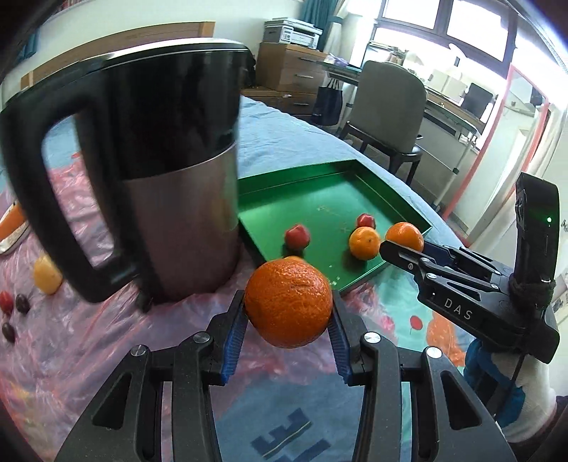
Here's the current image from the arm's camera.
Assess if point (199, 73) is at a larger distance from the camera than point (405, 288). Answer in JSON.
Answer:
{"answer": false}
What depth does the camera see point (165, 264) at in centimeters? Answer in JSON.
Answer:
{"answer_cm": 17}
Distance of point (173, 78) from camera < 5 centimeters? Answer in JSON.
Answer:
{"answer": false}
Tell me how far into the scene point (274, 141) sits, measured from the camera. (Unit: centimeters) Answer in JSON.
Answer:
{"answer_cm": 49}
